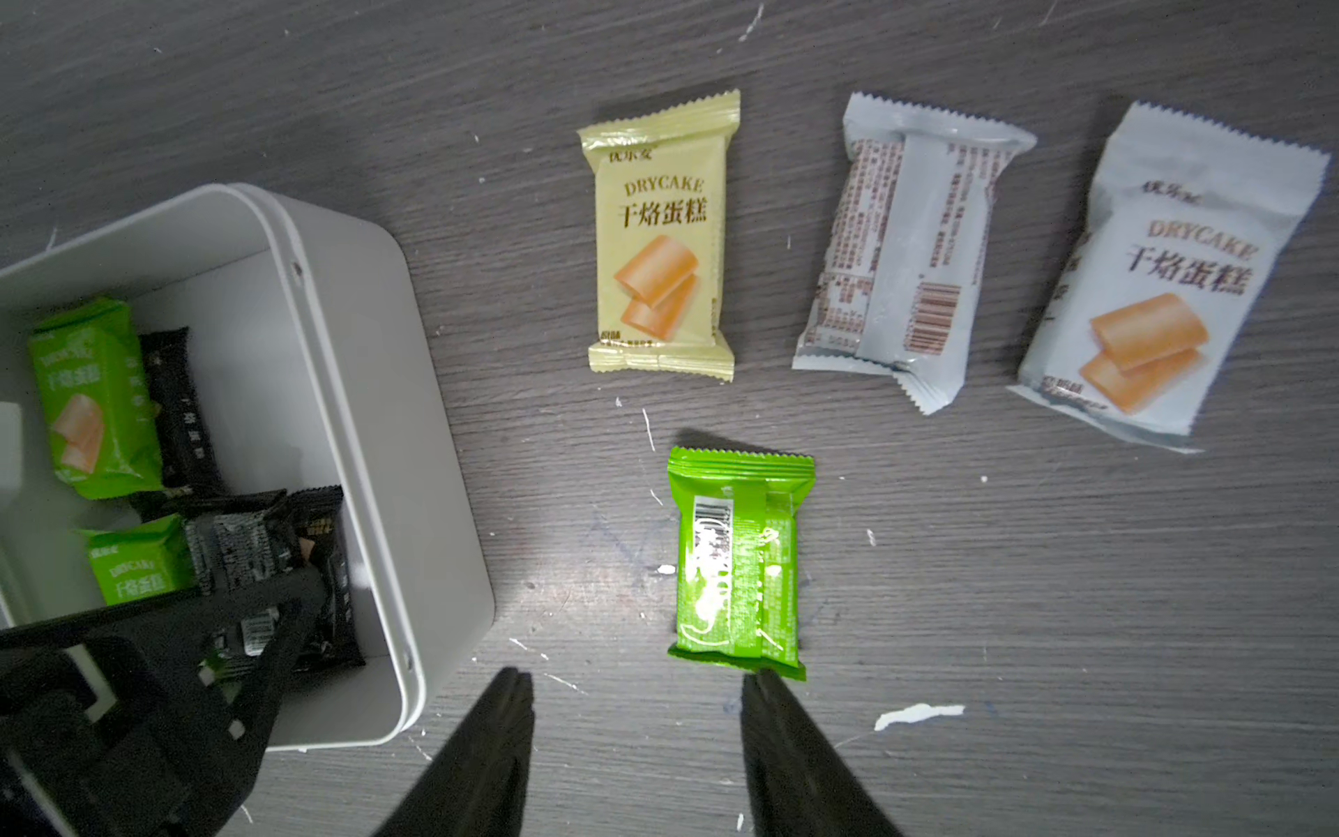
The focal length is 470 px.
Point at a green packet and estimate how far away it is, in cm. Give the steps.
Location: (741, 495)
Opposite edges: (732, 665), (742, 452)
Size in pixels = √((742 − 732)² + (665 − 452)²) = 213 px
Actual size ≈ 7.9 cm
Distance = focal length × actual size / size in pixels = 470 × 7.9 / 213 = 17.4 cm
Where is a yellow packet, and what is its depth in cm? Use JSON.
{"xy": [657, 158], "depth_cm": 16.0}
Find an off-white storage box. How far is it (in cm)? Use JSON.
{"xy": [341, 335], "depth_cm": 15.5}
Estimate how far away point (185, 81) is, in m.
0.207
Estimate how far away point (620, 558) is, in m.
0.203
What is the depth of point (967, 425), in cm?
16.8
